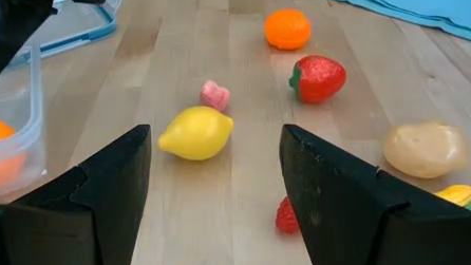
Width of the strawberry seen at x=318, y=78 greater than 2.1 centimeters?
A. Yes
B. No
A
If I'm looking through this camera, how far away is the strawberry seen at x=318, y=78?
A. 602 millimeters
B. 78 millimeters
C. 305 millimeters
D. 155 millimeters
C
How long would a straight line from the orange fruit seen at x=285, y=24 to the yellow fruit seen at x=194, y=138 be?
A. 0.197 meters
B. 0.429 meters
A
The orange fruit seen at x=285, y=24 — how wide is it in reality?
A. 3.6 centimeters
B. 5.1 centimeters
B
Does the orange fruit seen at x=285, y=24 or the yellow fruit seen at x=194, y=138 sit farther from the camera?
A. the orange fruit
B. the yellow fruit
A
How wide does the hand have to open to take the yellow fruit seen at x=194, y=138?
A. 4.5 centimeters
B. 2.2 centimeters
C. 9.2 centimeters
A
